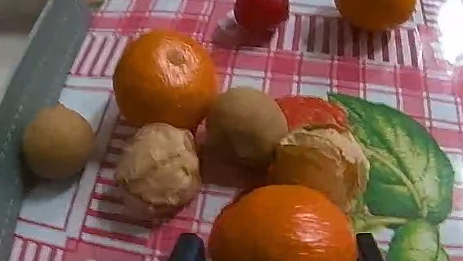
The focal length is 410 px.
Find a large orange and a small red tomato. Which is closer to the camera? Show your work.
Large orange: pixel (280, 246), depth ~ 9.4 cm
Small red tomato: pixel (262, 7), depth ~ 16.3 cm
Depths: 9.4 < 16.3
Closer to the camera: large orange
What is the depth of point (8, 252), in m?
0.120
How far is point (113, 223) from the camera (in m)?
0.131
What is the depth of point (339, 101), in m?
0.160
